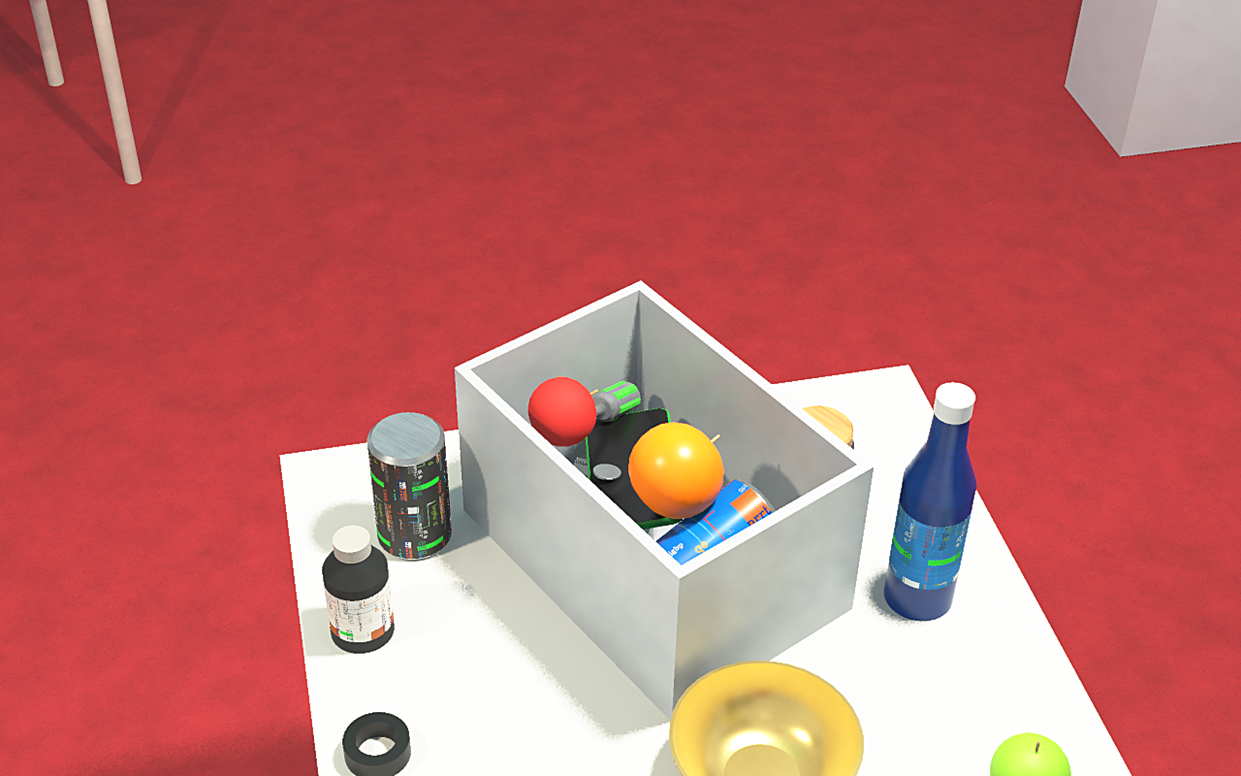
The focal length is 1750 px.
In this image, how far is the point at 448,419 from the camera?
2.587 m

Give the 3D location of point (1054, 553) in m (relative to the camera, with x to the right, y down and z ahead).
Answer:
(0.596, 0.227, 2.399)

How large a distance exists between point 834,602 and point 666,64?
2050 millimetres

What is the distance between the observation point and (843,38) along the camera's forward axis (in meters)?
3.441

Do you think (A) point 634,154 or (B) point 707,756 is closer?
(B) point 707,756

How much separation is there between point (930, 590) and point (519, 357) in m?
0.400

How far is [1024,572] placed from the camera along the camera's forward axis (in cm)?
237.1

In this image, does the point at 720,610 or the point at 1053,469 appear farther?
the point at 1053,469

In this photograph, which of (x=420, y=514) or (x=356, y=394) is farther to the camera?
(x=356, y=394)

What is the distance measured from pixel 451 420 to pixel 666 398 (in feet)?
3.394

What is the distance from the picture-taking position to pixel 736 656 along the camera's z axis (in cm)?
141.6

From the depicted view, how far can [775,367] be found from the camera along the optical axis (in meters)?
2.687

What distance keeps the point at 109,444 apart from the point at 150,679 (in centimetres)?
45.7

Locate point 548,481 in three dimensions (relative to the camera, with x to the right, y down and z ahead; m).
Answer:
(-0.058, 0.076, 1.412)

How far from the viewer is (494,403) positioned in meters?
1.439

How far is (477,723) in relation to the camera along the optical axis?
1404 mm

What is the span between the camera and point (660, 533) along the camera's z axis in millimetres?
1562
